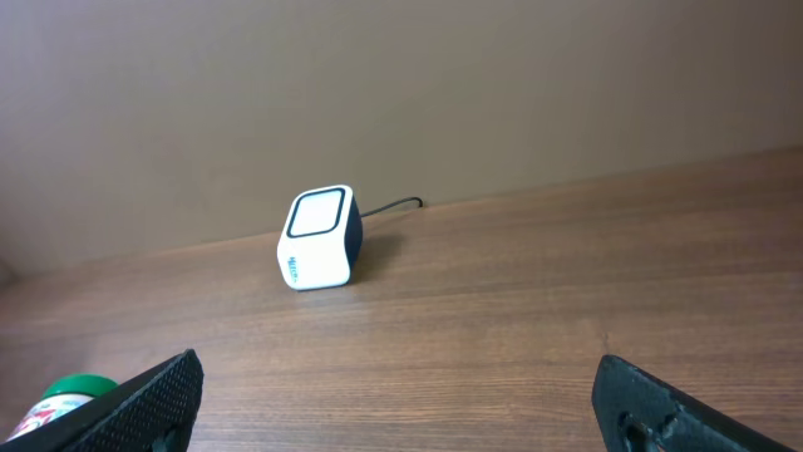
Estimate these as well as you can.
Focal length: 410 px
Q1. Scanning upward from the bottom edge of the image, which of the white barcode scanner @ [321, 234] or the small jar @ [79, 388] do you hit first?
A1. the small jar

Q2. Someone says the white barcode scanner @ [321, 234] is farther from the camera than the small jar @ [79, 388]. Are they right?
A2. yes

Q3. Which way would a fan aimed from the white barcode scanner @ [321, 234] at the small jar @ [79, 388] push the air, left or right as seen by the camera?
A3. left

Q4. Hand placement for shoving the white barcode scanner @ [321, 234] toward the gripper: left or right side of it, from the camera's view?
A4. left

